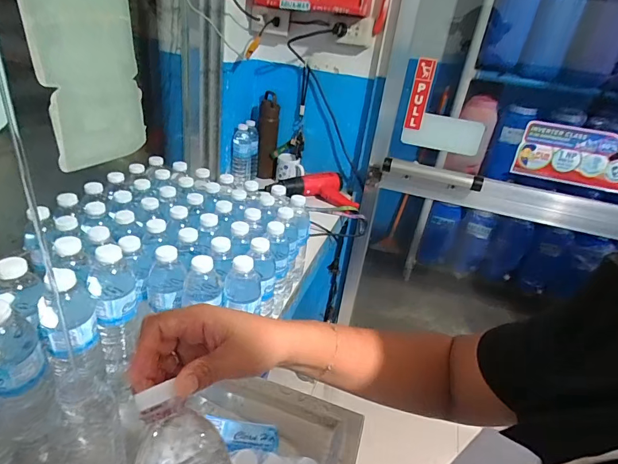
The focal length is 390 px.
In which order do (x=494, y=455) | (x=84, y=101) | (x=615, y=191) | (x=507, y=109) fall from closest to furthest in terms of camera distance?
1. (x=494, y=455)
2. (x=84, y=101)
3. (x=615, y=191)
4. (x=507, y=109)

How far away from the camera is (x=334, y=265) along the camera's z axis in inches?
46.06

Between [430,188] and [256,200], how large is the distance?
64.1 cm

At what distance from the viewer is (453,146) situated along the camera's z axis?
45.74 inches

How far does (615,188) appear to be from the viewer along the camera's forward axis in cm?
108.7

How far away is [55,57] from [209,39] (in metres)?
0.503

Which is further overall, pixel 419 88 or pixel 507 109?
pixel 507 109

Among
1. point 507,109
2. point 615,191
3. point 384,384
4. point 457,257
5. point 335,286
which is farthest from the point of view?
point 457,257

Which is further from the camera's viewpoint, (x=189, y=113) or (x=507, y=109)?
(x=507, y=109)

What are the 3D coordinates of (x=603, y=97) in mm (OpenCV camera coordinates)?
(1346, -611, 1786)

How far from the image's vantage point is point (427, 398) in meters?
0.400

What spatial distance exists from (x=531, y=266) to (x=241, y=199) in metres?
1.907

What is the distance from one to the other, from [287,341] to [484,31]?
6.385 feet

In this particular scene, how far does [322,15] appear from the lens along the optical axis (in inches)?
41.41

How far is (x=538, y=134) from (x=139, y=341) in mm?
1157

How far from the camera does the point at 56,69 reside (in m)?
0.647

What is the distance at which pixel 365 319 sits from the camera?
7.120 feet

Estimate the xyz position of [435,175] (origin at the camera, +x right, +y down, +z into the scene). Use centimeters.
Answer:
(37.9, -16.9, 116.2)

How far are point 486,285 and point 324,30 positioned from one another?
67.32 inches

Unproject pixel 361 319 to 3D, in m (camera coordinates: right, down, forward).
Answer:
(0.292, 0.493, 2.172)

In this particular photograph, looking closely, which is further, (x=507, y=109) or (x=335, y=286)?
(x=507, y=109)

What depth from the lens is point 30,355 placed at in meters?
0.420

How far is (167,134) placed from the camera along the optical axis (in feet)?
4.184
